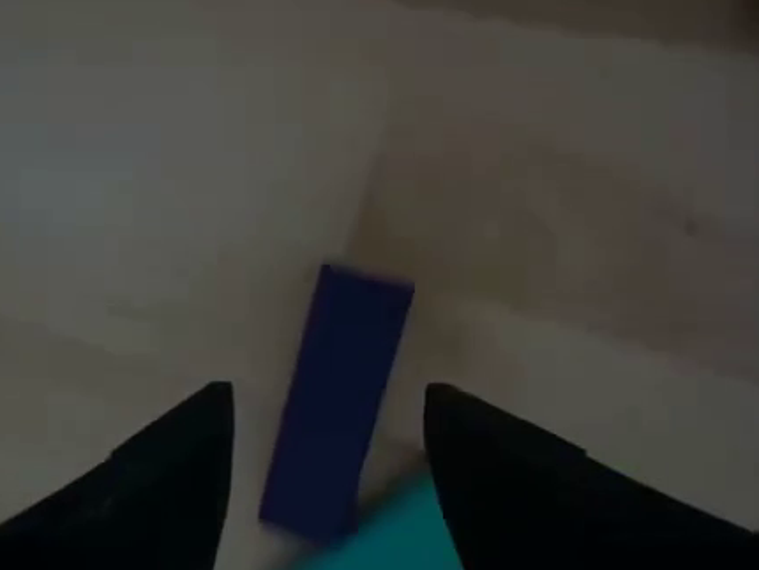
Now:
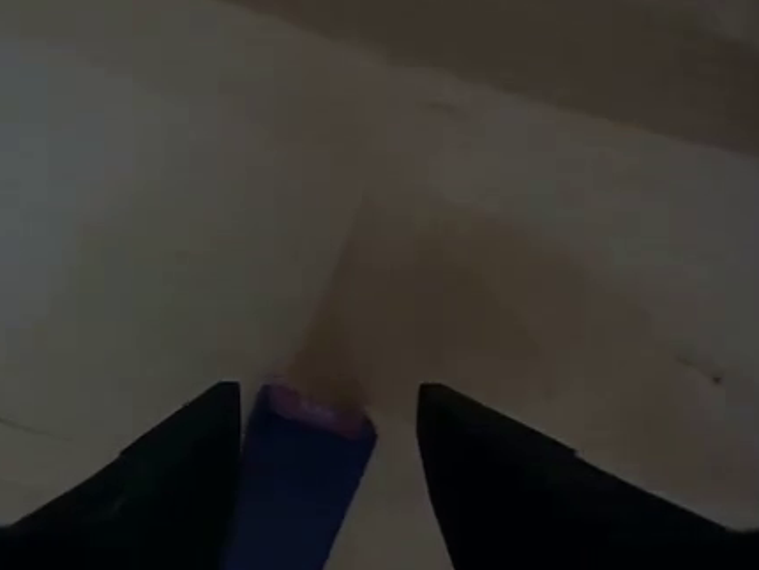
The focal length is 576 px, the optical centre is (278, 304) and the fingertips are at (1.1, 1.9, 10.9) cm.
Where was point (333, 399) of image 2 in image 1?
[379, 267]
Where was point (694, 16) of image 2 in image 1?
out of view
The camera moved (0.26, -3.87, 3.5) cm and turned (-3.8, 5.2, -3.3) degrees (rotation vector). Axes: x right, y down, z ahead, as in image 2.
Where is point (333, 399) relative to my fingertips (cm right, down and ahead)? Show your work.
In image 1: (379, 267)
Lens distortion: small
Without the rotation = (379, 267) rotated by (3.8, -5.2, 3.3) degrees = (329, 233)
Disparity in y = 233 - 399 = -166 px
Pixels from centre = 233 - 304 = -71 px
Depth = (focal length * move down - pixels from centre * move ahead) / disparity = (576 * (-3.87) - (-71) * 3.5) / (-166) = (-2229.12 - (-248.5)) / (-166) = -1980.62 / (-166) = 11.9 cm
Right of the camera = (x - centre x) * depth / focal length = (333 - 278) * 11.9 / 576 = 1.1 cm
Down from the camera = (y - centre y) * depth / focal length = (399 - 304) * 11.9 / 576 = 2.0 cm
Offset = (right, down, depth) - fingertips = (1.1, 2.0, 11.9) - (1.1, 1.9, 10.9) = (0.0, 0.1, 1.0) cm
Between the fingers? maybe
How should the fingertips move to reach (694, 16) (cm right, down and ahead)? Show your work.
In image 1: out of view, so can't triangulate
Depth ≈ 10.1 cm
Right of the camera = (x - centre x) * depth / focal length = (694 - 278) * 10.1 / 576 = 7.3 cm
Down from the camera = (y - centre y) * depth / focal length = (16 - 304) * 10.1 / 576 = -5.0 cm
Offset = (right, down, depth) - fingertips = (7.3, -5.0, 10.1) - (1.1, 1.9, 10.9) = (6.2, -6.9, -0.8) cm
Between the fingers? no
